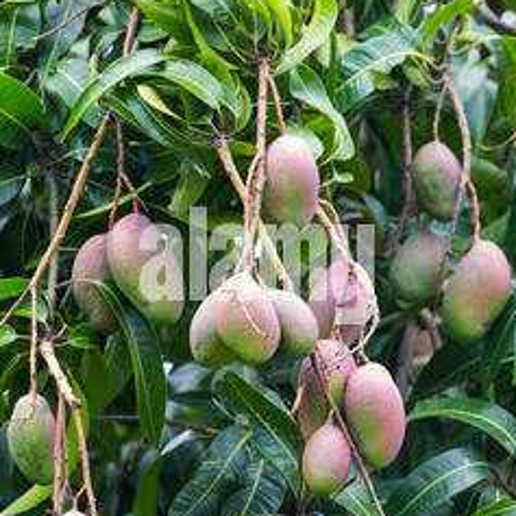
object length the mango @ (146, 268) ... 0.1 m.
